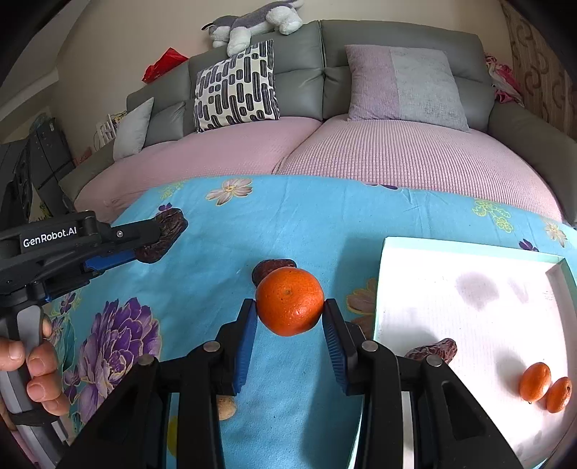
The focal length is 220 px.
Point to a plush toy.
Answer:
(252, 23)

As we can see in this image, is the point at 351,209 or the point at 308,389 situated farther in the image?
the point at 351,209

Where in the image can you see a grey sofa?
[396,40]

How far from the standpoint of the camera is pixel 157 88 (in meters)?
0.97

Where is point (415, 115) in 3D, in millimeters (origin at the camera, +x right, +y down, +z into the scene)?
(375, -387, 479)

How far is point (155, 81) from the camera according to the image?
97.7cm

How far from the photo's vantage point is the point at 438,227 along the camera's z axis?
0.22 meters

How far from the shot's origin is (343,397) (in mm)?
130

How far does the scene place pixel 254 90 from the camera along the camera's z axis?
65.9cm

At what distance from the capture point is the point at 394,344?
14.8 centimetres

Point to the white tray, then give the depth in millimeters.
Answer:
(469, 288), 159 millimeters

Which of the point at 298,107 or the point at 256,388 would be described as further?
the point at 298,107

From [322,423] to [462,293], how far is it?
0.551 feet

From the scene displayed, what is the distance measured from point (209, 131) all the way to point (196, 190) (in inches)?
20.27

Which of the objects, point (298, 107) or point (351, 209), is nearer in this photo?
point (351, 209)

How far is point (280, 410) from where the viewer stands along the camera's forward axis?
131 mm

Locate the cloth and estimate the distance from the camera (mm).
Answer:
[324,224], 262 mm

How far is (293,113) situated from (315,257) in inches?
30.36

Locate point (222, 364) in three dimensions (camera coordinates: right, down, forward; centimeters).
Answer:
(-2.4, 4.2, 7.0)

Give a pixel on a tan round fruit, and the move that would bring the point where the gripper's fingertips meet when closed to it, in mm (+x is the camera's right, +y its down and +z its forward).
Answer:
(225,409), offset (-45, 78, -8)

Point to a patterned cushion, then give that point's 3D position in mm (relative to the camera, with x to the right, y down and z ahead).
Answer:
(236,88), at (-192, -600, 657)

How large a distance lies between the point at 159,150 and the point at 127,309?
899 millimetres

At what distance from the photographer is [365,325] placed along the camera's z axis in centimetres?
16.9
